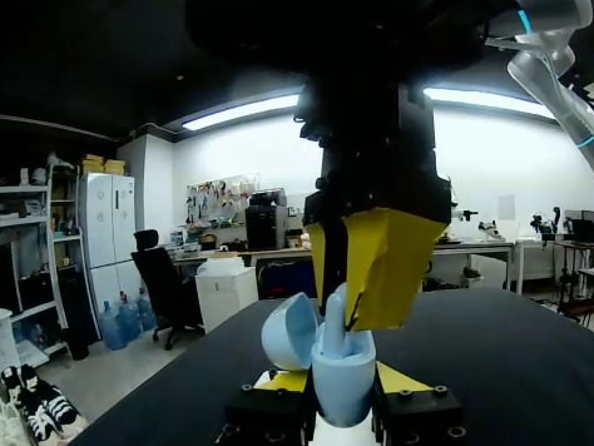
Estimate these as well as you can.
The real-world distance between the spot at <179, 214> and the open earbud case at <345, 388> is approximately 4.03 m.
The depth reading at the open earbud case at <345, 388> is 0.08 m.
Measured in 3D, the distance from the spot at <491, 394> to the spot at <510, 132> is 3.79 m.
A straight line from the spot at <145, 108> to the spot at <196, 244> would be 2.25 m long.
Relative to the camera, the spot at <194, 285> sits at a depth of 2.33 m.
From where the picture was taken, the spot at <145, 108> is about 3.23 m away.
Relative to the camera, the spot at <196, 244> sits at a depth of 3.25 m.
